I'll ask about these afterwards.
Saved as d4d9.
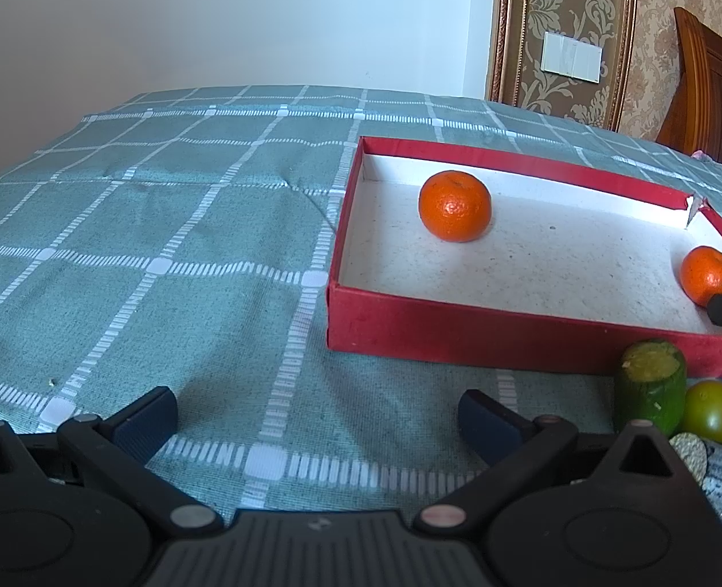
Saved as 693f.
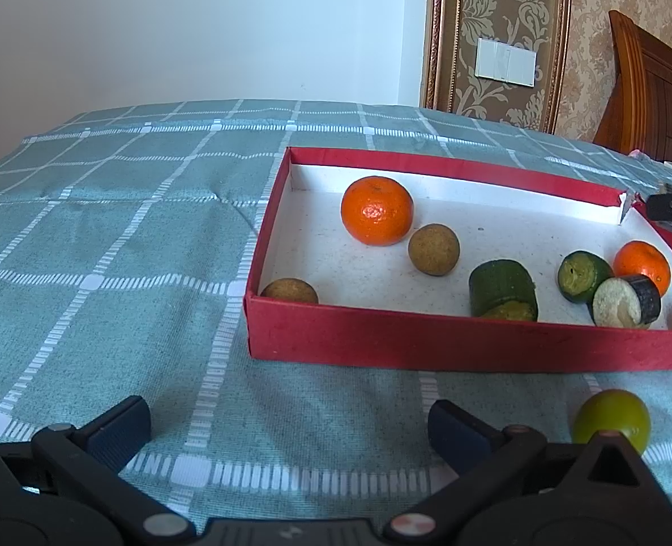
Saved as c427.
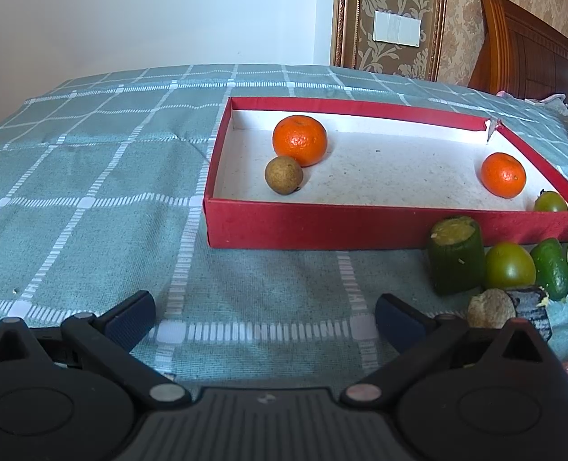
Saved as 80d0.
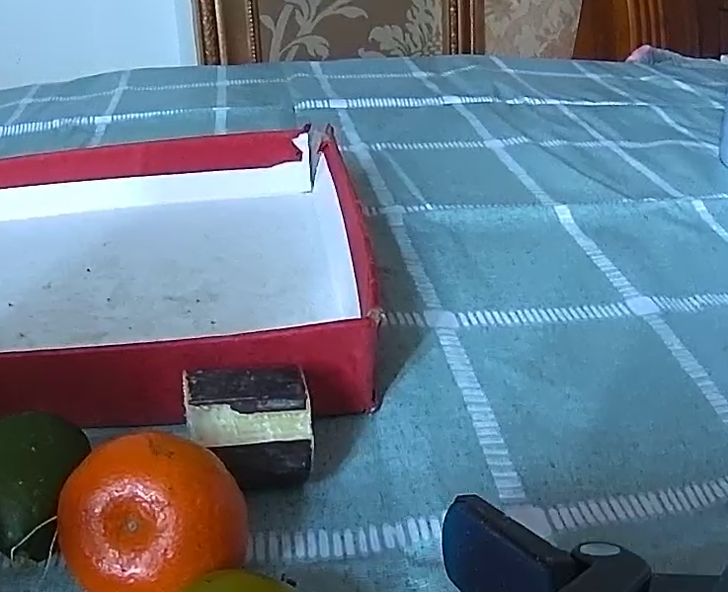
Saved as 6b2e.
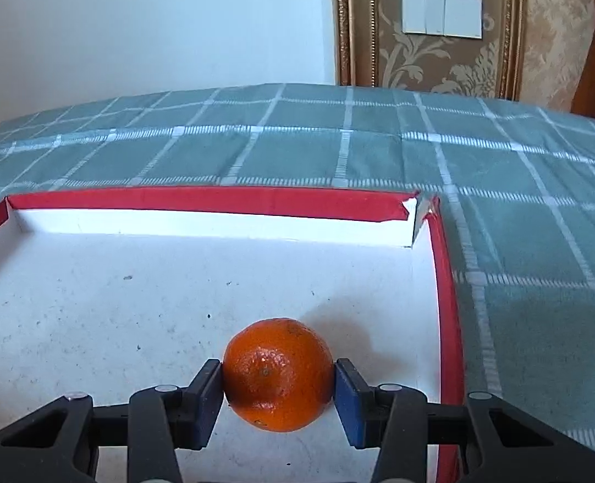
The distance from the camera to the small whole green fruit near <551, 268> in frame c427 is sixteen centimetres.
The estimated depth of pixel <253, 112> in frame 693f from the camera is fifty-four centimetres.
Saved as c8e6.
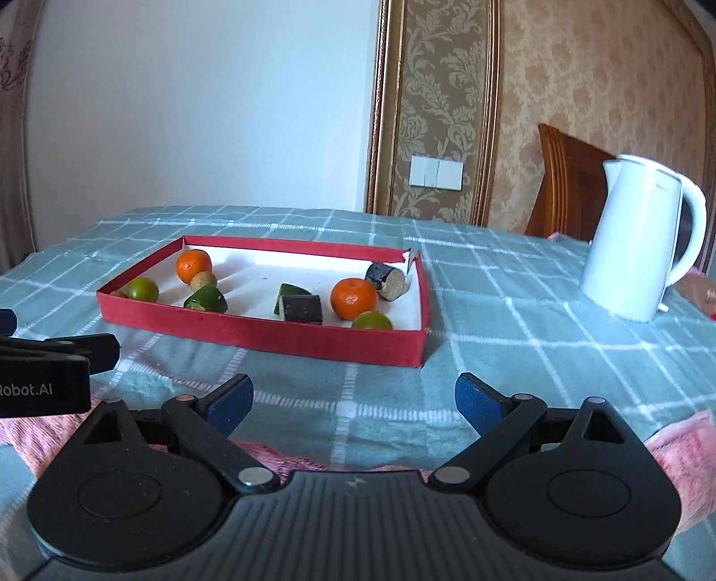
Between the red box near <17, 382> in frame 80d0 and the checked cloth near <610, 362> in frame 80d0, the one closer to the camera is the red box.
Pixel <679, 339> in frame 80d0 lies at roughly twenty-eight centimetres from the camera.
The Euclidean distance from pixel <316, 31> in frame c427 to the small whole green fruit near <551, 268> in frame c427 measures eighty-eight centimetres.
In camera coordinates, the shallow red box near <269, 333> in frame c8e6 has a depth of twenty-five centimetres.
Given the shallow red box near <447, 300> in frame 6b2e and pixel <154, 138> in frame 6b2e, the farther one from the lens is pixel <154, 138> in frame 6b2e.
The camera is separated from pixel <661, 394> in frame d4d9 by thirteen centimetres.
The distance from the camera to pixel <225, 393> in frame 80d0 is nineteen centimetres.
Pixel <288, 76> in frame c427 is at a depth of fifty-three centimetres.
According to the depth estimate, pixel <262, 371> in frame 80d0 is twenty centimetres from the camera.
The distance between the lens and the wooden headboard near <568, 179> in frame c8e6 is ninety-eight centimetres.
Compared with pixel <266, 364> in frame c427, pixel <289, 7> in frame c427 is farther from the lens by sixty-two centimetres.
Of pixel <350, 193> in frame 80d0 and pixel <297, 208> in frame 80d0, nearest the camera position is pixel <350, 193> in frame 80d0.
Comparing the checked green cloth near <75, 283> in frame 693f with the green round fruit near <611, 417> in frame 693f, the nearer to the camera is the green round fruit.
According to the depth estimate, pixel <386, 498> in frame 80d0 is twenty centimetres from the camera.
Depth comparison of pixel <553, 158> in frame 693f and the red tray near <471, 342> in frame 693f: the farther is pixel <553, 158> in frame 693f.
